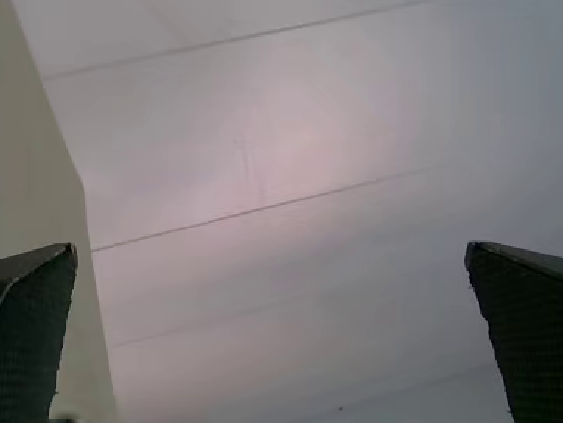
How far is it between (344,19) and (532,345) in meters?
0.79

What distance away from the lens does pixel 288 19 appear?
0.80 m

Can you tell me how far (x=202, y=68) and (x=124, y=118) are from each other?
13.6 cm

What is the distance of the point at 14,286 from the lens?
7.2 centimetres

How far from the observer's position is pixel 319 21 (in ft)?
2.66

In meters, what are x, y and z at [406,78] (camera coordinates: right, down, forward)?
(0.189, -0.204, 0.924)

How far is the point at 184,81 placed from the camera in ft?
2.70

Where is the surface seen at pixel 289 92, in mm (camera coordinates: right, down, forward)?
(11, -180, 885)

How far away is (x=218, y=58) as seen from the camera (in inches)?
32.04

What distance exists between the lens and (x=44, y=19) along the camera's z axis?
67.9 centimetres

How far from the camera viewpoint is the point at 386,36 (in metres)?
0.86

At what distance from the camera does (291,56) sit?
84.0 cm

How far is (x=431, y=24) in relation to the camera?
2.837 feet

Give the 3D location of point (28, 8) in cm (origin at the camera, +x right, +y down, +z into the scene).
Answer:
(-30.0, -24.3, 65.9)
